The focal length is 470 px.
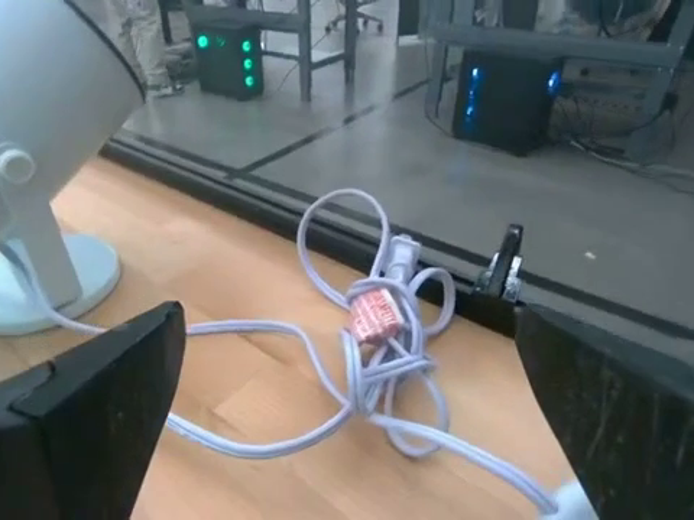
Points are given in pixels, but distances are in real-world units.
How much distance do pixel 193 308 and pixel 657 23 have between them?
3.088 m

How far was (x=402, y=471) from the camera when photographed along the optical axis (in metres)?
0.217

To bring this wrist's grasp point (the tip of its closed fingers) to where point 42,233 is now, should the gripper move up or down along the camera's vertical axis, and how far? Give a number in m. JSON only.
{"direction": "up", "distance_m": 0.035}

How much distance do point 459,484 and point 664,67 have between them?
2.820m

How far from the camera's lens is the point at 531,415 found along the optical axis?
9.70 inches

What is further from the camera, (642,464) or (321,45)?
(321,45)

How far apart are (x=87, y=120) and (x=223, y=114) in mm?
3065

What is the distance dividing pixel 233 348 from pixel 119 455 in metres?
0.201

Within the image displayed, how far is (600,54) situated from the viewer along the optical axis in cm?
242.0

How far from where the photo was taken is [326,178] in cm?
240.6

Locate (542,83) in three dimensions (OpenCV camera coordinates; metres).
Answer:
(0.982, -0.894, 2.452)

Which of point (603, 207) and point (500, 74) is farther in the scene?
point (500, 74)

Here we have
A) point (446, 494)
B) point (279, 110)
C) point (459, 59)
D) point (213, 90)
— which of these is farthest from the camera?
point (213, 90)

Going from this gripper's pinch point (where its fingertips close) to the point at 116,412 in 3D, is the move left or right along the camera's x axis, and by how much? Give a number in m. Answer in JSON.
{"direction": "left", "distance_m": 0.040}

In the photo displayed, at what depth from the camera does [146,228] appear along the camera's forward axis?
0.379 m

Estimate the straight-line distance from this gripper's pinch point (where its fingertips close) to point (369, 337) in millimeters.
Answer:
124

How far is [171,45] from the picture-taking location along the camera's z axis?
135.39 inches

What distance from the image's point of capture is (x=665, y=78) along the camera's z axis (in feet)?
8.254

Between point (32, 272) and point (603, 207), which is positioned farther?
point (603, 207)

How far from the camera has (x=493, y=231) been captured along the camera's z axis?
2.011m

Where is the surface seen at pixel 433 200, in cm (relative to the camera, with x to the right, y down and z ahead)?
(39.5, -27.9, 223.1)

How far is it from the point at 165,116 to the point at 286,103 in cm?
84.2

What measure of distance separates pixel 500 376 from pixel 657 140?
3.060m

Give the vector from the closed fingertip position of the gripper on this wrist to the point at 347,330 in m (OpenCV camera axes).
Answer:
(-0.001, 0.019, 0.145)

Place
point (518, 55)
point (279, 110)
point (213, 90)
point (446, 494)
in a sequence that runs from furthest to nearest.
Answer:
point (213, 90) > point (279, 110) > point (518, 55) > point (446, 494)

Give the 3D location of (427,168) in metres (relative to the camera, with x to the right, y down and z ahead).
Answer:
(0.412, -0.479, 2.498)

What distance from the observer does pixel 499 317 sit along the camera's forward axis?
11.43 inches
